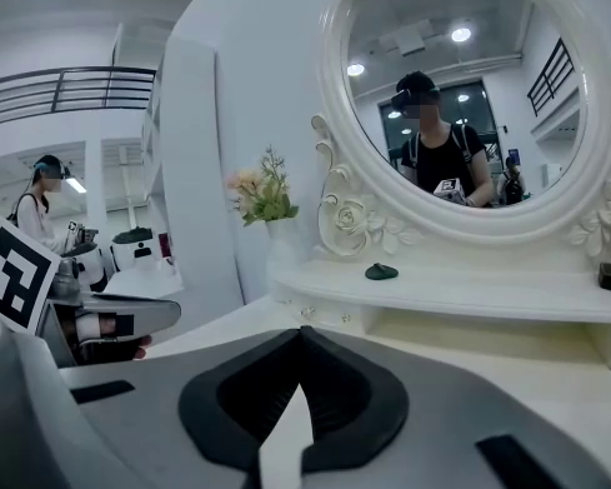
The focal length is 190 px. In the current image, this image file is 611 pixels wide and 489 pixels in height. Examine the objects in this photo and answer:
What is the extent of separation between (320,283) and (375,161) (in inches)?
8.96

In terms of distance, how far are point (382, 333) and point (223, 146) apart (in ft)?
2.72

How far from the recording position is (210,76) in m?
0.64

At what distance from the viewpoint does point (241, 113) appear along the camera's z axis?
573 millimetres

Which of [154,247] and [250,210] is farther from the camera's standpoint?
[154,247]

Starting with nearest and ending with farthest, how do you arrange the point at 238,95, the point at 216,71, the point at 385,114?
the point at 385,114, the point at 238,95, the point at 216,71

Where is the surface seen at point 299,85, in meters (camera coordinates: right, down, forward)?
(-0.014, -0.408, 0.396)

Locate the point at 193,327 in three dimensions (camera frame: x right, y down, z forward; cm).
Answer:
(-45.3, 34.0, 67.0)

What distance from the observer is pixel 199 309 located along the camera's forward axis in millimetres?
691

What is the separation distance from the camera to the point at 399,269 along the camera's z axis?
12.19 inches

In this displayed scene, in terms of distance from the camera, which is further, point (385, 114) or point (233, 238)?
point (233, 238)

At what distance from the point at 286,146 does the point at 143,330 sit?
494 mm

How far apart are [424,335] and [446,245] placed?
5.79 inches

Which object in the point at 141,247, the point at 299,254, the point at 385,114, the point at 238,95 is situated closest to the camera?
the point at 385,114

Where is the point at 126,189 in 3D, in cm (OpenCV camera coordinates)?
(-278.9, -83.0, 220.3)

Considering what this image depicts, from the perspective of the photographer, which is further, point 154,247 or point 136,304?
point 154,247

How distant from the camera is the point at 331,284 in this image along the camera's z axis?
0.30m

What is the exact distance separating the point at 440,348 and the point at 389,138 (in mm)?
354

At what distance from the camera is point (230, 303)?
791 millimetres

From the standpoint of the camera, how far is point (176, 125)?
577mm

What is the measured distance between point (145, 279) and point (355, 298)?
1.08m

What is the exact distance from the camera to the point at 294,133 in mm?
446

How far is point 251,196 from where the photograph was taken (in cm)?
37.3
